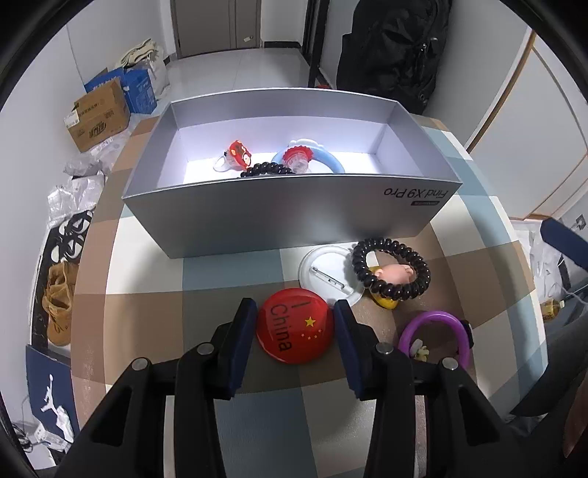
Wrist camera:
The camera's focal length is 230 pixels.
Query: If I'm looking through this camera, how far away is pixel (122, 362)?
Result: About 9.8 cm.
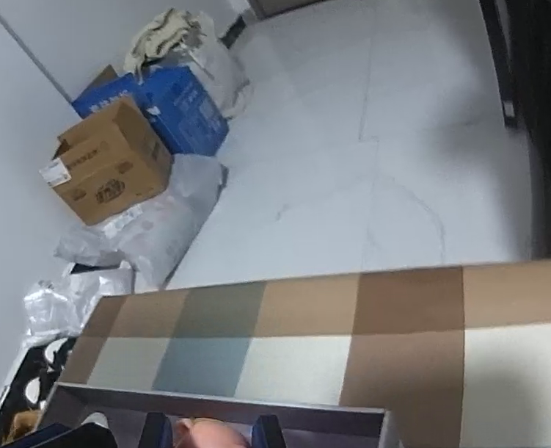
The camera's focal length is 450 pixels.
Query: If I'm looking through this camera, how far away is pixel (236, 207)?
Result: About 115.0 cm.
